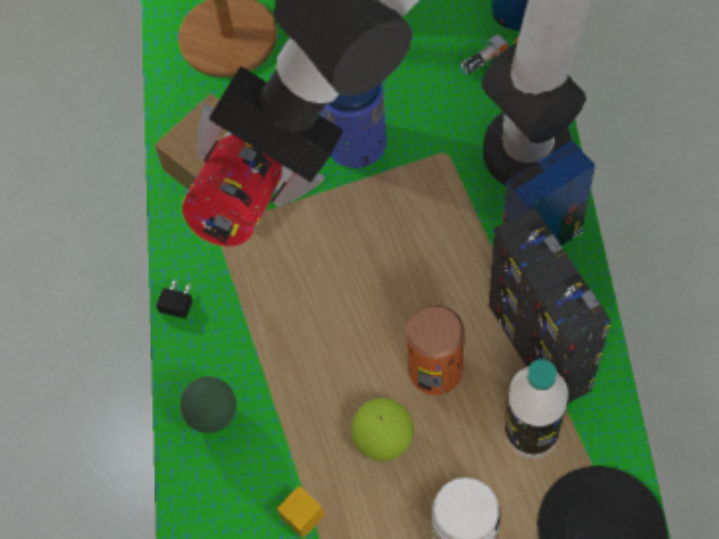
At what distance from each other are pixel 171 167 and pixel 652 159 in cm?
123.9

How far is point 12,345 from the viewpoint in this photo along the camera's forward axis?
2.490m

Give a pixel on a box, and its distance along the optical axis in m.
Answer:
(553, 191), 1.487 m

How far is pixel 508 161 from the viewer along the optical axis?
5.454ft

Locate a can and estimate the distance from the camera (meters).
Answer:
(434,349), 1.456 meters

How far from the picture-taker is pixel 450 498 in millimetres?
1388

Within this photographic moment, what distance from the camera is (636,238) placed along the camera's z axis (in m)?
2.520

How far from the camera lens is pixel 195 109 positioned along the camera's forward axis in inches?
66.50

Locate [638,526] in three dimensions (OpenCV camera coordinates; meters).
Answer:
(0.314, 0.288, 1.472)

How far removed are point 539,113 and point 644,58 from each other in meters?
1.276

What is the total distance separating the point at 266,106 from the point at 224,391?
0.434 m

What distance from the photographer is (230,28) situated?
1.789m

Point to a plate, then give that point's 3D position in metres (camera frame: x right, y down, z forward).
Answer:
[603,530], at (0.274, 0.293, 1.475)

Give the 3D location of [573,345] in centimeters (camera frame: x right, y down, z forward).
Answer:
(22.7, 8.1, 137.9)

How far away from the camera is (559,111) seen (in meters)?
1.546

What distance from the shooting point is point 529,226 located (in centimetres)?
142.3
